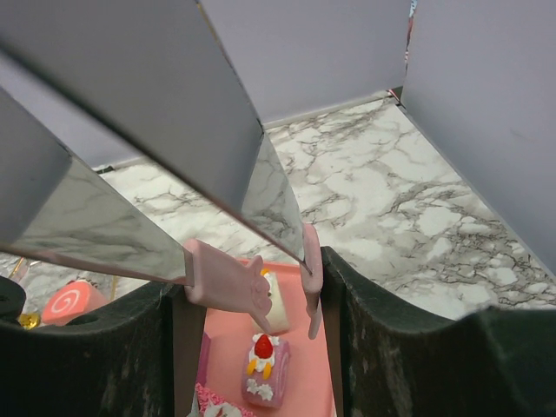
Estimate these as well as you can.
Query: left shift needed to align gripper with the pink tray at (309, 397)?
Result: No
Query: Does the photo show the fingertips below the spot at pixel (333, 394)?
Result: No.
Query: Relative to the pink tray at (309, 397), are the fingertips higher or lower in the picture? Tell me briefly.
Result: In the picture, the fingertips appear higher than the pink tray at (309, 397).
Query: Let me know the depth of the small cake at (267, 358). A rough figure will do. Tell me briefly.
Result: Looking through the camera, the small cake at (267, 358) is about 30 cm away.
